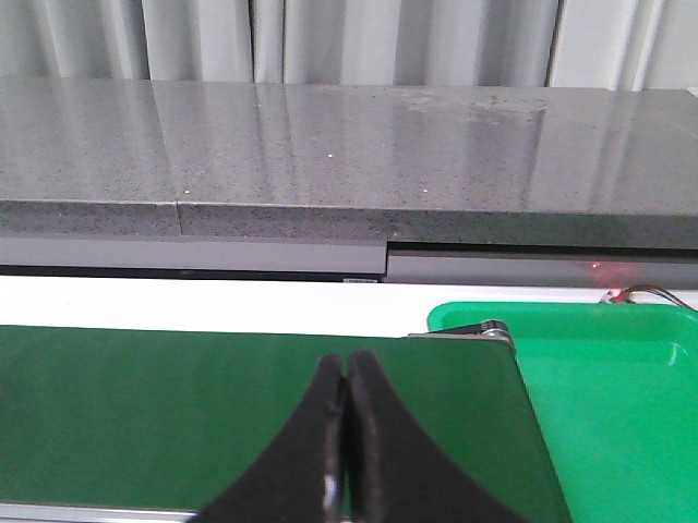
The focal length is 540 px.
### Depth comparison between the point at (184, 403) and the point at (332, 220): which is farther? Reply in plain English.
Depth comparison of the point at (184, 403) and the point at (332, 220): the farther is the point at (332, 220).

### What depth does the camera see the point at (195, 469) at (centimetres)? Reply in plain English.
The range from the camera to the point at (195, 469) is 30.2cm.

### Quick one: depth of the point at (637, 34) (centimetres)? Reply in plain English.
The depth at the point at (637, 34) is 104.8cm.

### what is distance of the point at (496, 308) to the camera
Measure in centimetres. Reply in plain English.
Seen from the camera, the point at (496, 308) lies at a depth of 51.0cm.

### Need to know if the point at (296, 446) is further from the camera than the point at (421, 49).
no

